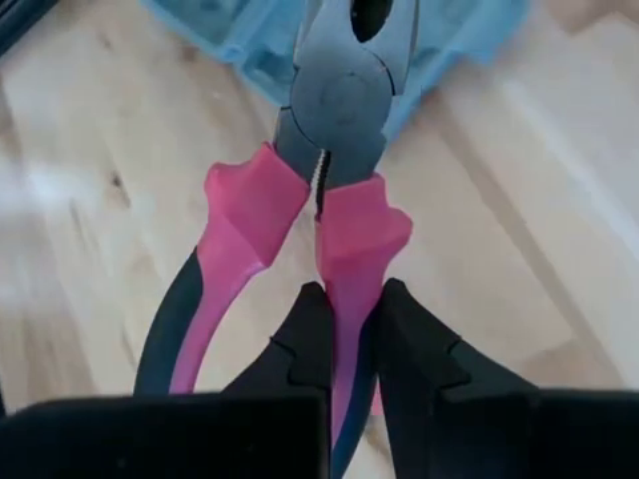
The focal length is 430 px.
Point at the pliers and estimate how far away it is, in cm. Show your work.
Location: (357, 33)
Endpoints: (208, 175), (402, 248)
Span in the image = sqrt((402 - 208)^2 + (248 - 175)^2) = 207 px
True span ≈ 4.6 cm
Distance = focal length * true span / span in the image = 430 * 4.6 / 207 = 9.6 cm
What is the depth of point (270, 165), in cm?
9.2
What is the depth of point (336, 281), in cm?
9.4
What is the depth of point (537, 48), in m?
0.25
